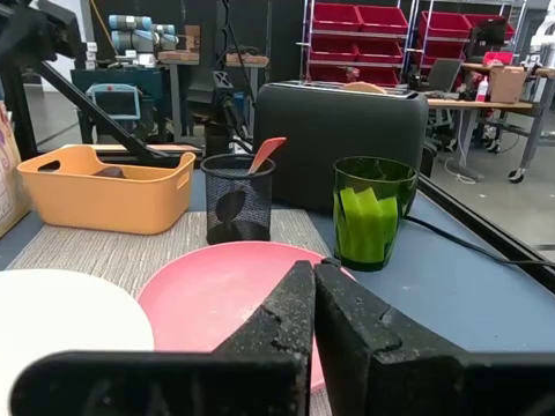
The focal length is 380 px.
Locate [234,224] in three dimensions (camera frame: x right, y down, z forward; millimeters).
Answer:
(-56, 22, 481)

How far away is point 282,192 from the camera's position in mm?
618

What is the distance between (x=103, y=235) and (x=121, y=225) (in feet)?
0.096

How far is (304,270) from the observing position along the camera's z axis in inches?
3.76

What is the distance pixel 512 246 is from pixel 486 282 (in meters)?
0.099

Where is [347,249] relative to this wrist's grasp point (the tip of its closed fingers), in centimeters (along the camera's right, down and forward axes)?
(8.2, 3.4, 37.5)

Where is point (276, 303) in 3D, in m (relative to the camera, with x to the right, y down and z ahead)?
(0.000, 0.019, 0.076)

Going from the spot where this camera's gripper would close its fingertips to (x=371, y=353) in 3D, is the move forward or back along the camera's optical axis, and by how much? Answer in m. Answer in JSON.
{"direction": "back", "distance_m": 0.052}

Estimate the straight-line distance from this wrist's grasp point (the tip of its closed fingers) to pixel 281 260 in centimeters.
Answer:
30.3

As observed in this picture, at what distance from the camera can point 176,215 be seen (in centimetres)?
54.5

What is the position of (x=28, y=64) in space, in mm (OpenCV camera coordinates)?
(-266, -154, 390)

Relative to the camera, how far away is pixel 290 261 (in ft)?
1.352

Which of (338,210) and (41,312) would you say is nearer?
(41,312)

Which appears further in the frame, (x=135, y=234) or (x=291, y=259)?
(x=135, y=234)

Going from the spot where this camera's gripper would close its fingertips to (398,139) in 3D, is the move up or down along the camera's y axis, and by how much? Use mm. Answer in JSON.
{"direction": "up", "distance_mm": 117}

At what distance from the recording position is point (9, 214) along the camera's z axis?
50.6 cm

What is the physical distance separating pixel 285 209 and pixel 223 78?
0.279 metres

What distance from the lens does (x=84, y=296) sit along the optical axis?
0.770ft

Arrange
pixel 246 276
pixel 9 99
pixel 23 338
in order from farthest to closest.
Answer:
pixel 9 99, pixel 246 276, pixel 23 338

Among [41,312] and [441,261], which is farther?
[441,261]

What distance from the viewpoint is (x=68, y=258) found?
0.466 metres

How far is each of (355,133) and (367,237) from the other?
0.567 feet

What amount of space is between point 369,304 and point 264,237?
0.435 meters

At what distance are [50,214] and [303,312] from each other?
54.6cm

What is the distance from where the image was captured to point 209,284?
1.228ft

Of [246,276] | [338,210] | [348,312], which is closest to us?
[348,312]

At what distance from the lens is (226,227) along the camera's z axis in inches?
19.05
